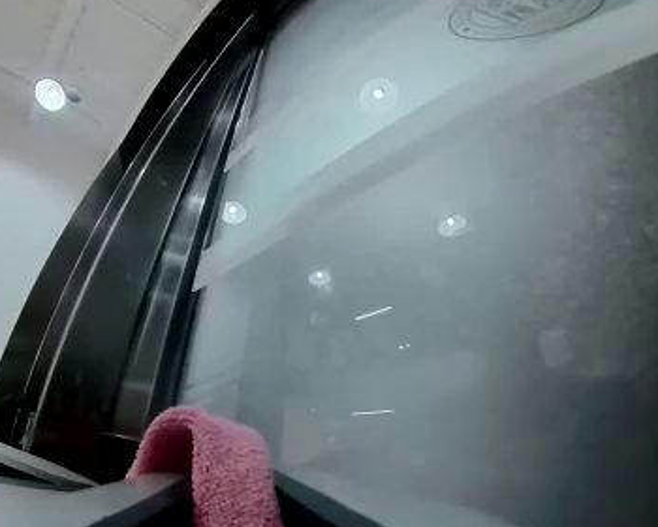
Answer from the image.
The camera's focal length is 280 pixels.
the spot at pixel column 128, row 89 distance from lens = 3.5 metres
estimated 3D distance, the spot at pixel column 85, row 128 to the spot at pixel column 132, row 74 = 1.4 metres
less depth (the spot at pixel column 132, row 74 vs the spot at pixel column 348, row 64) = the spot at pixel column 348, row 64
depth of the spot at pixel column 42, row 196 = 2.9 metres
